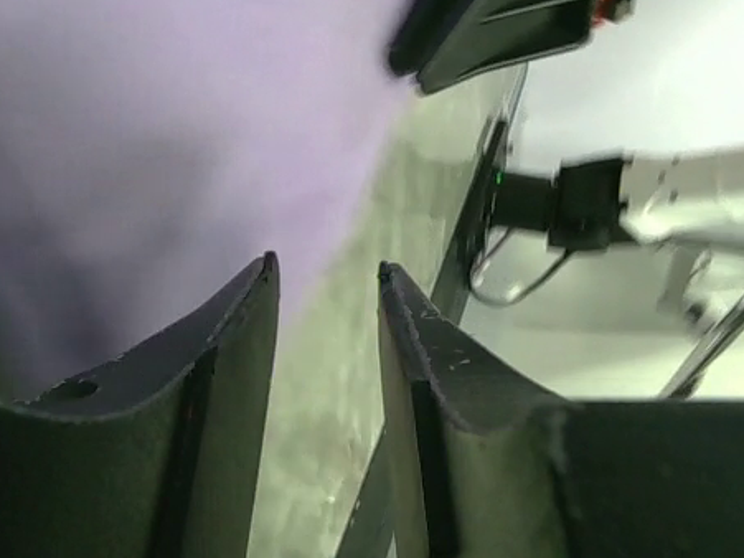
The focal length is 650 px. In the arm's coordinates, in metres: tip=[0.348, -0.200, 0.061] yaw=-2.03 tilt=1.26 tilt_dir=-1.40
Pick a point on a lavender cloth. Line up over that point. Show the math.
Lavender cloth: pixel (114, 12)
Spot straight below the gripper: (151, 244)
Gap right in the picture ≈ -0.010 m
Gap up in the picture ≈ 0.058 m
Picture right, in the arm's axes = (cos(yaw), sin(yaw)) = (cos(-2.03), sin(-2.03)) = (-0.443, -0.896)
Picture up, in the arm's axes = (-sin(yaw), cos(yaw)) = (0.896, -0.443)
Move = gap right · picture right + gap up · picture up = -0.010 · (-0.443, -0.896) + 0.058 · (0.896, -0.443) = (0.056, -0.017) m
New position = tip + move = (0.348, -0.200) + (0.056, -0.017) = (0.404, -0.217) m
Length of the move = √(0.056² + (-0.017)²) = 0.059 m
Already lined up (within 0.02 m)? 0.059 ≥ 0.02, so no
